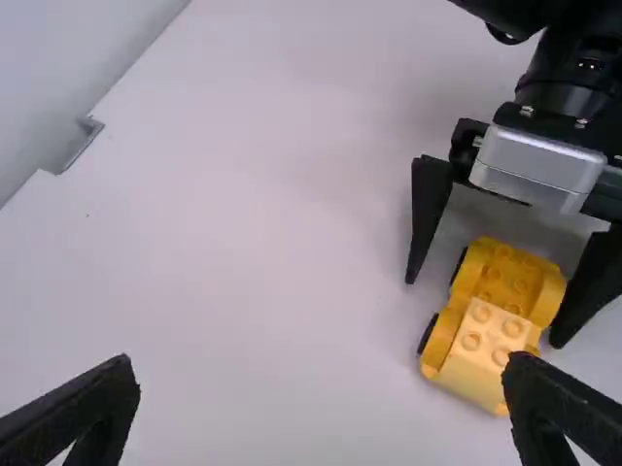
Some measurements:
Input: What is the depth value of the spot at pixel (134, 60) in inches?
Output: 16.6 inches
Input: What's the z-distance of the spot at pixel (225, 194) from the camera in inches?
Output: 12.1 inches
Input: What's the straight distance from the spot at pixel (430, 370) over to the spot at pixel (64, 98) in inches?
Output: 16.2 inches
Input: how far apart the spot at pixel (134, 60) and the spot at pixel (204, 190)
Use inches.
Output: 8.8 inches
